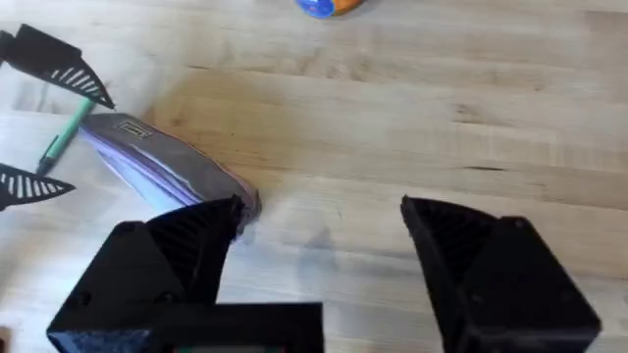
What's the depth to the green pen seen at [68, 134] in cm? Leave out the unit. 48.3
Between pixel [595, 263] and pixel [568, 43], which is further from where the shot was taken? pixel [568, 43]
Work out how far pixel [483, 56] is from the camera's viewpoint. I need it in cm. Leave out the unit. 47.6
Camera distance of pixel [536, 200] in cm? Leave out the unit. 43.0
